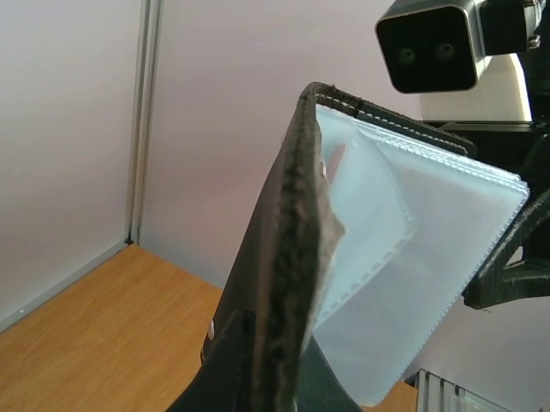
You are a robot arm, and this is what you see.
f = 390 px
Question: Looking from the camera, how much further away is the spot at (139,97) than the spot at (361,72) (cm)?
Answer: 15.0 centimetres

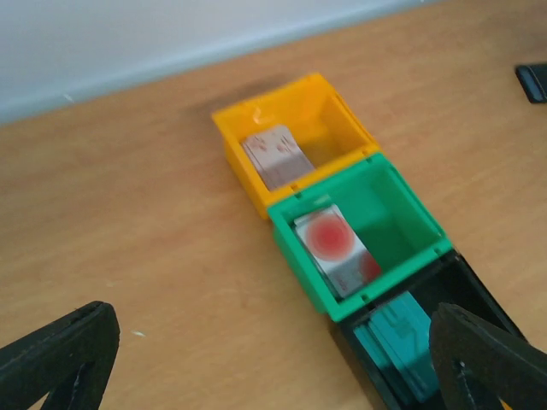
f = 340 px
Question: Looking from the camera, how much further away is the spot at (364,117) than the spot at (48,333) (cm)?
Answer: 40.1 centimetres

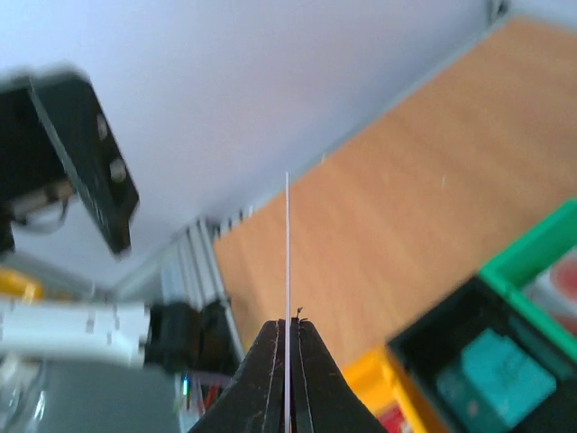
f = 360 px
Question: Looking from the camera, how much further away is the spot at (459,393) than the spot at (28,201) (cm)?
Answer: 19.5 centimetres

